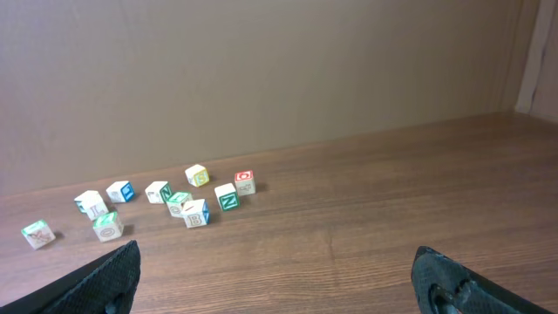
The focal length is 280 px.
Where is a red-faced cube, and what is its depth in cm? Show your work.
Position in the image: (245, 182)
Endpoints: (242, 172), (247, 193)
Apparent size = √((247 - 242)² + (193 - 172)²) = 22 px
True size ≈ 3.7 cm
Depth = focal length × true size / apparent size = 280 × 3.7 / 22 = 47.1 cm
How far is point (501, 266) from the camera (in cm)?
28.3
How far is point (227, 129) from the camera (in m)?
0.61
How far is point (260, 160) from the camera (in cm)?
59.6
